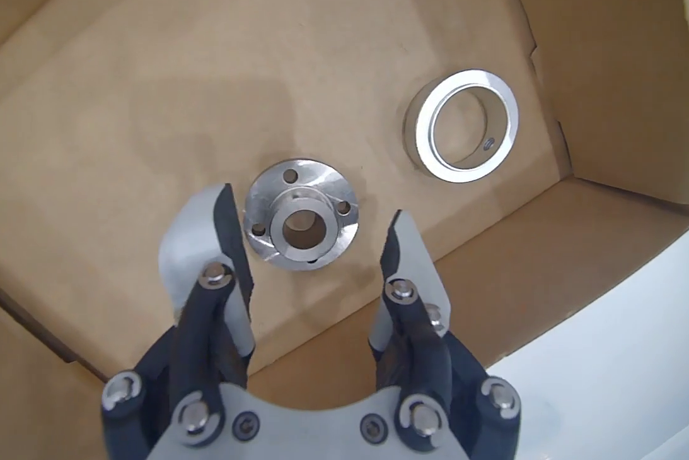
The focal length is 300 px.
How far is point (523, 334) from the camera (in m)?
0.115
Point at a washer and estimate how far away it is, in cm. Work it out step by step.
Pixel: (486, 86)
Edges: (443, 78), (480, 177)
Apparent size = sqrt((480 - 443)**2 + (177 - 78)**2) = 106 px
True size ~ 4.9 cm
Distance from the camera = focal length * true size / apparent size = 300 * 4.9 / 106 = 13.9 cm
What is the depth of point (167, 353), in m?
0.075
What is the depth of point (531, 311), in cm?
12.0
